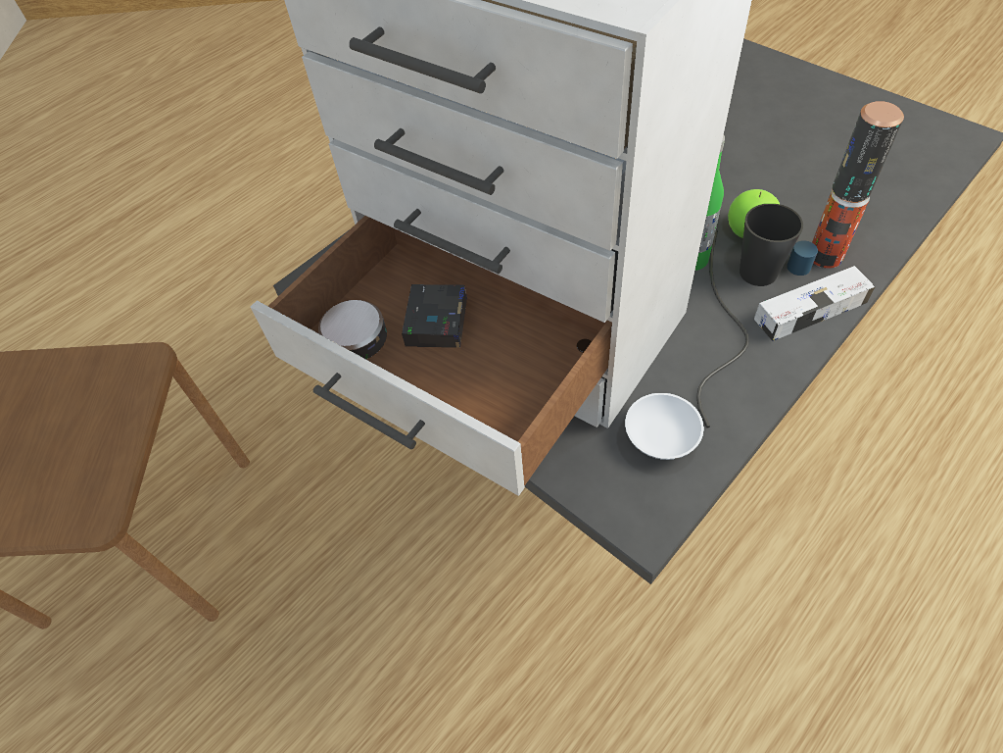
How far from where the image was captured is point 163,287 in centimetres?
221.8

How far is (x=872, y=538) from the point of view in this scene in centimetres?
162.1

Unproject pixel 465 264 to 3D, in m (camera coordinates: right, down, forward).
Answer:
(-0.049, -0.155, 1.018)

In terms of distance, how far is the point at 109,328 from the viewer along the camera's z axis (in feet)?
7.004

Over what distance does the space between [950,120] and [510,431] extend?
108.4 centimetres

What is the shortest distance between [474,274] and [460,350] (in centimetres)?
12.6

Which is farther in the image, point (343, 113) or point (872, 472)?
point (872, 472)

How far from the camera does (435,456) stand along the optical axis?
1816 mm

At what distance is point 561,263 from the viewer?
79.6 centimetres

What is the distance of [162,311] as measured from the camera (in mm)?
2162

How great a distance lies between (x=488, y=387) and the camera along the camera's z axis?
92.3 cm

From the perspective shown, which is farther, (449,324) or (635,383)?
(635,383)

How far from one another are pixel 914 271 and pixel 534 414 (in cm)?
164.9

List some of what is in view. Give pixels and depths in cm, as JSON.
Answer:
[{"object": "bowl", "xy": [664, 426], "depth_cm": 101.1}]

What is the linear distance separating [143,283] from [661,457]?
186.0 centimetres

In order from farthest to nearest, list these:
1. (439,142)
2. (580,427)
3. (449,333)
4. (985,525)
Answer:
(985,525) → (580,427) → (449,333) → (439,142)

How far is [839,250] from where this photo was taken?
112.6 centimetres

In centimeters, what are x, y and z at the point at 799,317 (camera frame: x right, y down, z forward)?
(43.2, -8.6, 106.4)
